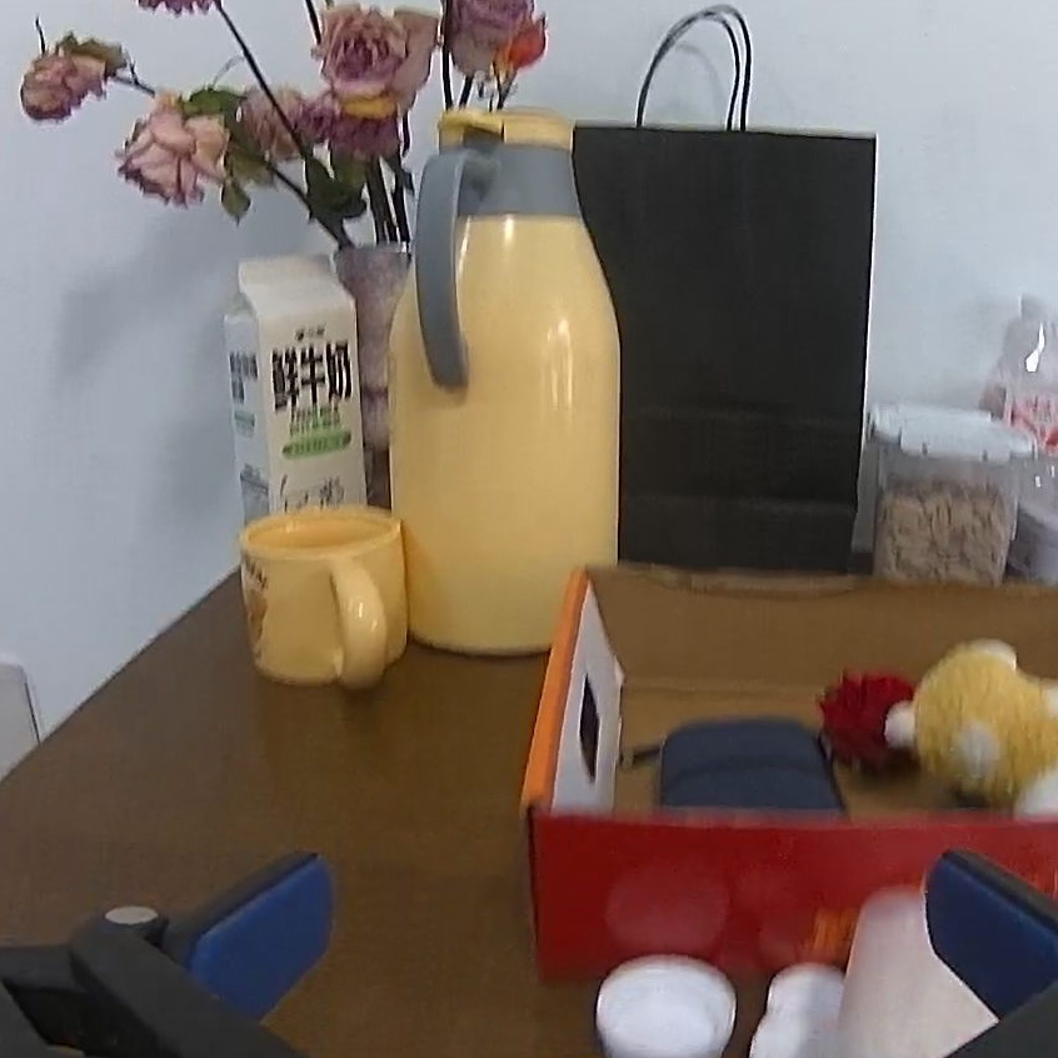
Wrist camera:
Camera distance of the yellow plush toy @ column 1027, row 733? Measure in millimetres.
Looks like 338 mm.
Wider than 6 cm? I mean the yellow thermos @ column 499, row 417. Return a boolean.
True
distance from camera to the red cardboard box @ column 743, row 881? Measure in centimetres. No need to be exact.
Around 27 cm.
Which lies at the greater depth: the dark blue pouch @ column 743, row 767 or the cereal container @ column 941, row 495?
The cereal container, I'd say.
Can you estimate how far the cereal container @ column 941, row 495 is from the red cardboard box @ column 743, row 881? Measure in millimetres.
They're about 432 mm apart.
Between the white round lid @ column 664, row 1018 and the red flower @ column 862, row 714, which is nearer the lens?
The white round lid, I think.
